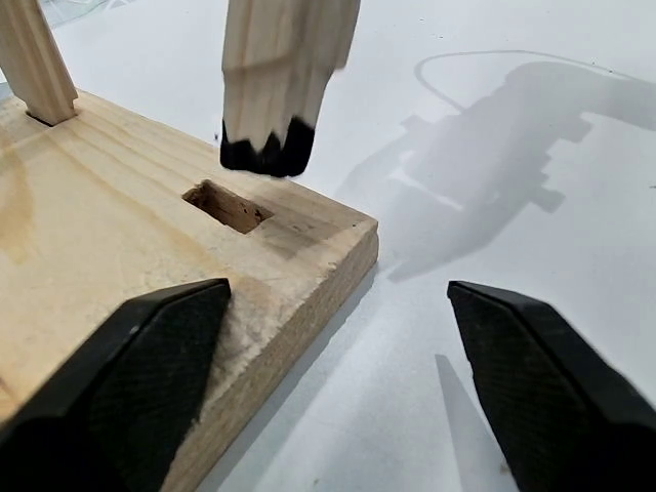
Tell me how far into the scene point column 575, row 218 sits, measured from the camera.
14 cm
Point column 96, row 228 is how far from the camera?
12 cm
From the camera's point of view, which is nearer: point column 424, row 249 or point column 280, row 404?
point column 280, row 404
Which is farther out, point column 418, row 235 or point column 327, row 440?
point column 418, row 235
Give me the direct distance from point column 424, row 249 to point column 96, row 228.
13 cm
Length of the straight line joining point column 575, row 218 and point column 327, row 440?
14 cm
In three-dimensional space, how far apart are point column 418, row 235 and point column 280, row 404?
9 cm
